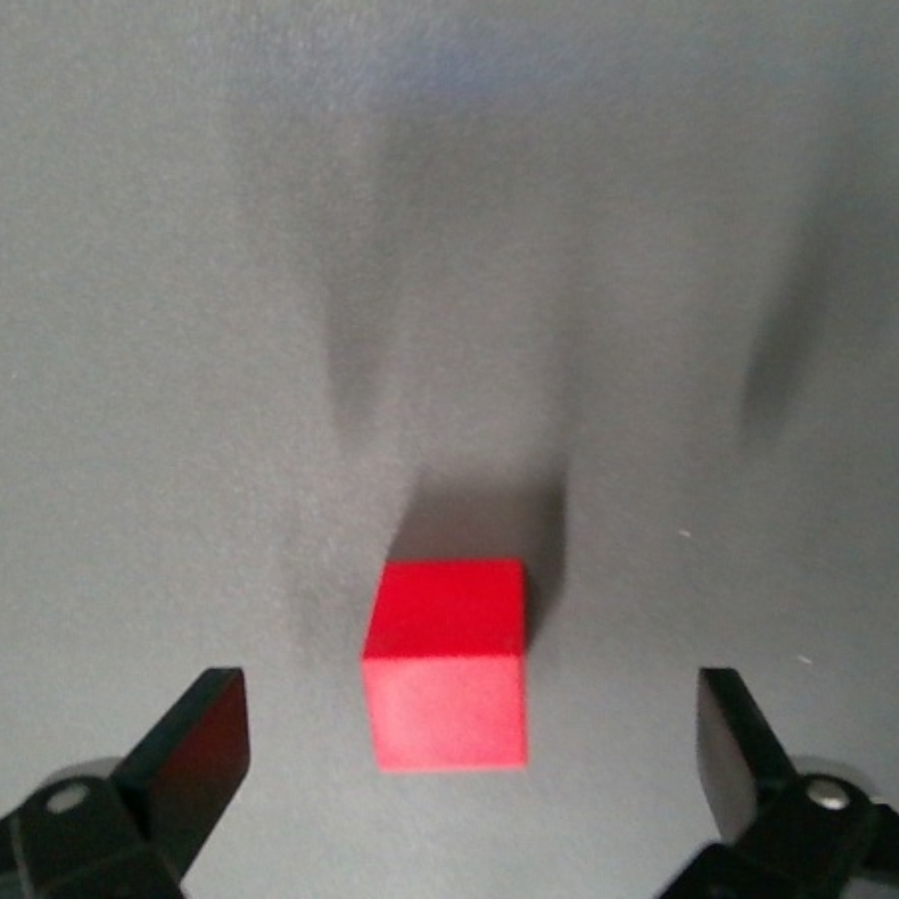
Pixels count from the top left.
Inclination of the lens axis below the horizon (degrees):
62
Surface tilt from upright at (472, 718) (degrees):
85
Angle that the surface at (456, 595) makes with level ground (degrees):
87
